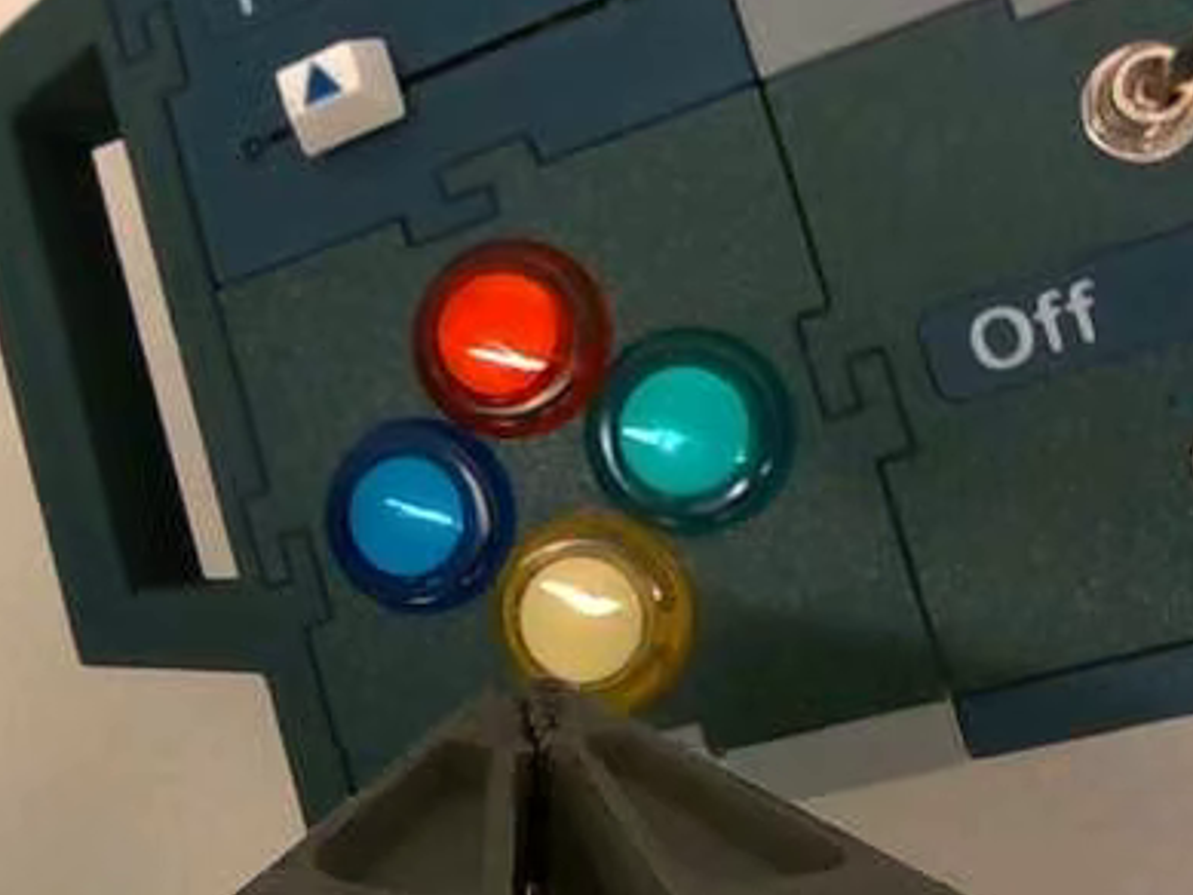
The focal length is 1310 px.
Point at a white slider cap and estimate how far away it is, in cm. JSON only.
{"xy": [338, 93], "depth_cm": 20.8}
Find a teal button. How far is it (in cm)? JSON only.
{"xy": [688, 424], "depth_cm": 19.9}
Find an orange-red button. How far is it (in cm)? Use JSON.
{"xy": [510, 332], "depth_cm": 20.8}
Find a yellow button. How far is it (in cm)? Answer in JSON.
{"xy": [593, 611], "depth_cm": 20.5}
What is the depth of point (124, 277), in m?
0.266
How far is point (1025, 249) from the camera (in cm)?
18.9
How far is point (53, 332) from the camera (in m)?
0.242
